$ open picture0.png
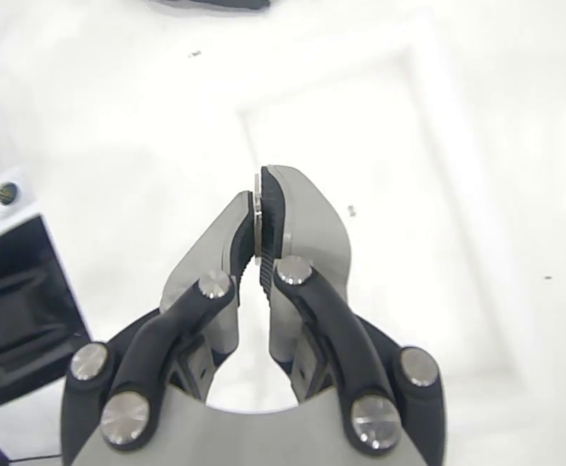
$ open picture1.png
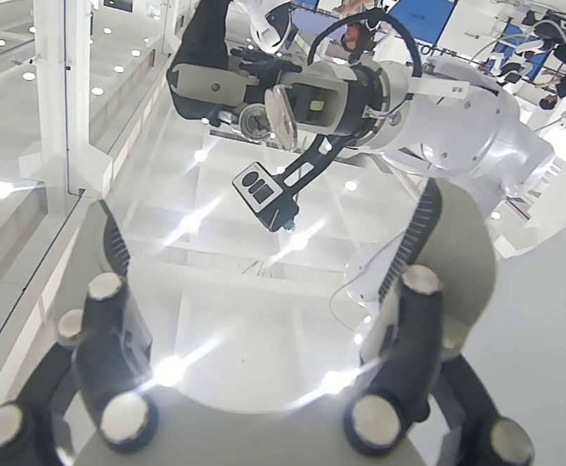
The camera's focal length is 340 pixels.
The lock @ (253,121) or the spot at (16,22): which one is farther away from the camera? spot at (16,22)
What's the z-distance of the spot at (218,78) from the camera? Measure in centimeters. 20.4
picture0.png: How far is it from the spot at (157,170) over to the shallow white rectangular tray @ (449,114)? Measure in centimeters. 22.4
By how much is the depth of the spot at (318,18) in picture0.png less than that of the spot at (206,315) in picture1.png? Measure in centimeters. 374.2
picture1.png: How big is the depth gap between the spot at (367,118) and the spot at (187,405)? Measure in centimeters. 20.0
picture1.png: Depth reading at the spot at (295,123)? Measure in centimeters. 21.8
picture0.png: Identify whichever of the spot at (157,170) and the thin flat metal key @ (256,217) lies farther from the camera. spot at (157,170)
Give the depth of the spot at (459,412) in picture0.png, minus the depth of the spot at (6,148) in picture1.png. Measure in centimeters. -348.2
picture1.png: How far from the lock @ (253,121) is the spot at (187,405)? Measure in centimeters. 19.2
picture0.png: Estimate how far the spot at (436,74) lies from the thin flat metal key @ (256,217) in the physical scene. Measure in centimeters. 20.1
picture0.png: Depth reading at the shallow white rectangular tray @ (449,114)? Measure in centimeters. 24.0
